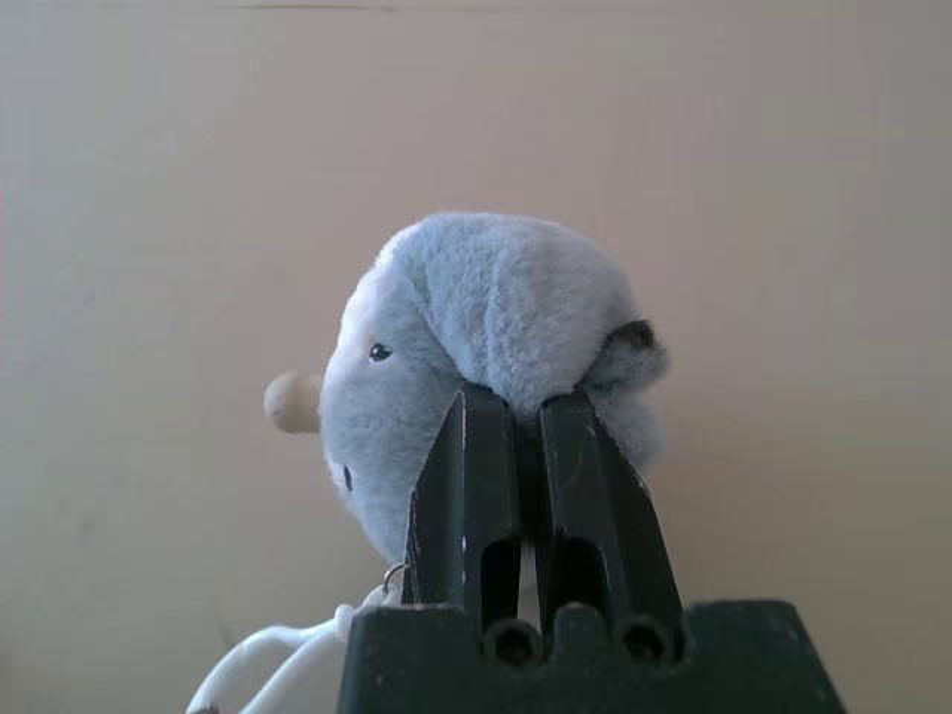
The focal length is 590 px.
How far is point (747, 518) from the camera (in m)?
0.15
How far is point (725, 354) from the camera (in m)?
0.18
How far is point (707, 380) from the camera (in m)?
0.18
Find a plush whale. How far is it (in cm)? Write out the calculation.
Location: (478, 326)
Opposite edges: (321, 423), (634, 305)
Size in pixels = √((634 - 321)² + (423 - 305)²) = 335 px
Physical size ≈ 6.9 cm
Depth = focal length · physical size / size in pixels = 590 · 6.9 / 335 = 12.2 cm
